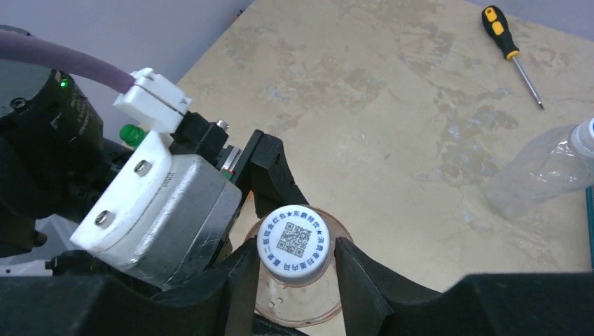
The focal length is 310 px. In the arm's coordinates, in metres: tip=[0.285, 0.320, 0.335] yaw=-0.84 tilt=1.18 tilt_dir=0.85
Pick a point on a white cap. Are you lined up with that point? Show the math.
White cap: pixel (293, 236)
Where the gripper would land, going straight down: (297, 246)
Offset right in the picture ≈ 0.006 m
Offset up in the picture ≈ -0.002 m
Picture right, in the arm's axes = (cos(yaw), sin(yaw)) = (cos(-0.84), sin(-0.84)) = (0.667, -0.745)
Picture up, in the arm's axes = (-sin(yaw), cos(yaw)) = (0.745, 0.667)
Move = offset right × picture right + offset up × picture up = 0.006 × (0.667, -0.745) + (-0.002) × (0.745, 0.667) = (0.003, -0.006) m
Goal = tip + move = (0.285, 0.320) + (0.003, -0.006) = (0.288, 0.314) m
Length of the move = √(0.003² + (-0.006)²) = 0.007 m
Lined up (within 0.02 m)? 0.007 < 0.02, so yes
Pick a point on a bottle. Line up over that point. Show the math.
Bottle: pixel (549, 171)
Where the gripper would land, going straight down: (297, 246)
Offset right in the picture ≈ 0.194 m
Offset up in the picture ≈ 0.086 m
Picture right, in the arm's axes = (cos(yaw), sin(yaw)) = (cos(-0.84), sin(-0.84)) = (0.667, -0.745)
Picture up, in the arm's axes = (-sin(yaw), cos(yaw)) = (0.745, 0.667)
Move = offset right × picture right + offset up × picture up = 0.194 × (0.667, -0.745) + 0.086 × (0.745, 0.667) = (0.193, -0.087) m
Goal = tip + move = (0.285, 0.320) + (0.193, -0.087) = (0.478, 0.233) m
Length of the move = √(0.193² + (-0.087)²) = 0.212 m
Lined up already (within 0.02 m)? 0.212 ≥ 0.02, so no
